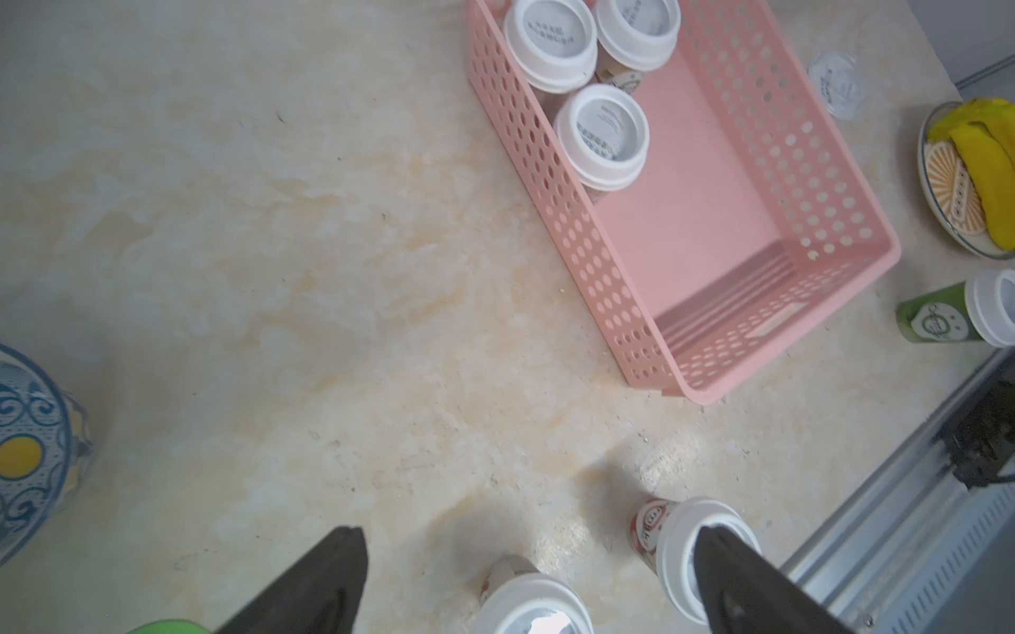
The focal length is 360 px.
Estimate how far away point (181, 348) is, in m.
0.241
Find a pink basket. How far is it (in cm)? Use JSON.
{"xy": [713, 260], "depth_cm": 34.9}
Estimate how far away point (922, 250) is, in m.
0.425
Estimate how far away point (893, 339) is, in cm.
39.4
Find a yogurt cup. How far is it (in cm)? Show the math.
Location: (600, 124)
Edges: (581, 90), (631, 183)
Span in the image = √((631 − 581)² + (183 − 90)²) = 106 px
Physical span ≈ 7.2 cm
Depth = focal length × physical span ÷ span in the image = 360 × 7.2 ÷ 106 = 24.5 cm
